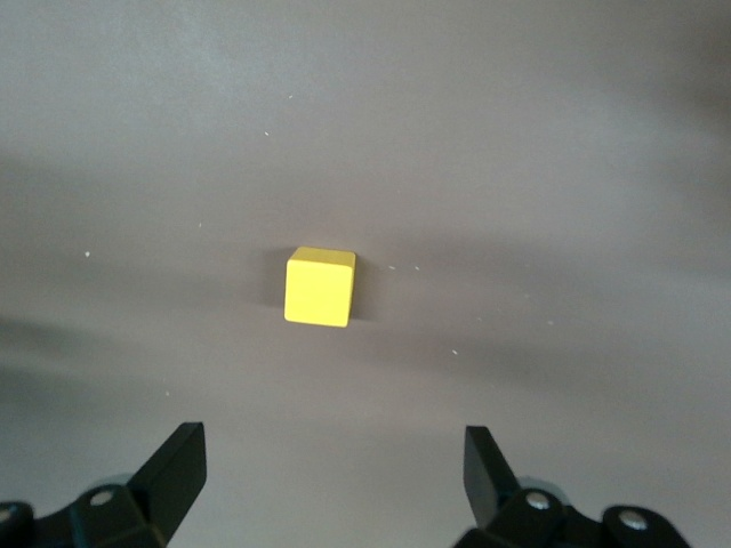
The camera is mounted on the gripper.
### From this vantage point, how far off is the spot at 597,508? Use a full sentence.
Judging by eye, the spot at 597,508 is 45.0 centimetres from the camera.

### Say the depth of the spot at 435,240. Use a full sentence.
The range from the camera to the spot at 435,240 is 37.5 centimetres.

### What's the distance from my viewpoint to the spot at 589,145? Use a full sentence.
The camera sees the spot at 589,145 at a depth of 35.2 centimetres.

